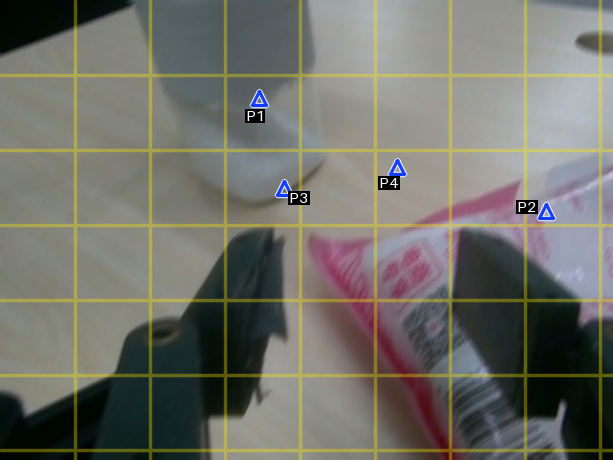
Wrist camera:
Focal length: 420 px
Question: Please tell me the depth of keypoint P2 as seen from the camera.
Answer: 15.1 cm

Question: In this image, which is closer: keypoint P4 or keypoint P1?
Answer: keypoint P1

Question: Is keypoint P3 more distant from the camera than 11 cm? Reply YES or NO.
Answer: YES

